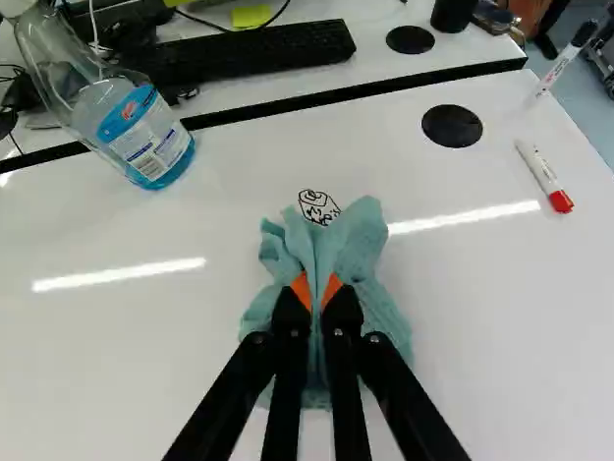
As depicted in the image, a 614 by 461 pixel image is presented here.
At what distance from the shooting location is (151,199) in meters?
0.359

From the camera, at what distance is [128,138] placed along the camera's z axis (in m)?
0.288

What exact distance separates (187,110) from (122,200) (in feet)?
0.619

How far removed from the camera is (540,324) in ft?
0.782

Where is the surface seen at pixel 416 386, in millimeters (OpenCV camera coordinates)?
(46, 66, 95)

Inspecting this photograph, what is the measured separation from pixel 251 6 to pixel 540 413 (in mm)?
831

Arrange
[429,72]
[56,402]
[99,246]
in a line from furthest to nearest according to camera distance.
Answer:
[429,72]
[99,246]
[56,402]

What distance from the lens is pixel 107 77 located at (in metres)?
0.254

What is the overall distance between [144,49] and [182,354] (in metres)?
0.548

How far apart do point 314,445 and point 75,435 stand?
0.859 ft

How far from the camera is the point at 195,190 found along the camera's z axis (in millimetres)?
359

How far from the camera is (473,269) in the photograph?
0.270 meters

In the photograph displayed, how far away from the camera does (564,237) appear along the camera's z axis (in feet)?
0.898

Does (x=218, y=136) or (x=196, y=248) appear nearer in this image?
(x=196, y=248)

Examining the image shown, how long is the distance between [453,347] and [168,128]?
44.2 cm

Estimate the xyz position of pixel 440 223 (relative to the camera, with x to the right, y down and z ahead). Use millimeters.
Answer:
(174, -8, 299)

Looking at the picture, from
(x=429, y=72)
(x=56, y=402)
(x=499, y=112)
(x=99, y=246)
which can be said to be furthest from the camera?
(x=429, y=72)

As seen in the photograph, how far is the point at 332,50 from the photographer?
0.419 metres

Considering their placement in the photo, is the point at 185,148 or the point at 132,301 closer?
the point at 132,301

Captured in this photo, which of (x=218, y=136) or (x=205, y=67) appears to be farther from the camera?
(x=205, y=67)

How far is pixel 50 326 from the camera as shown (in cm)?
29.2

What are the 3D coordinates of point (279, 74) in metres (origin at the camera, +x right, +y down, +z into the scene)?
(-0.050, -0.287, 0.441)

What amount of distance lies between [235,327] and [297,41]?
0.486 metres
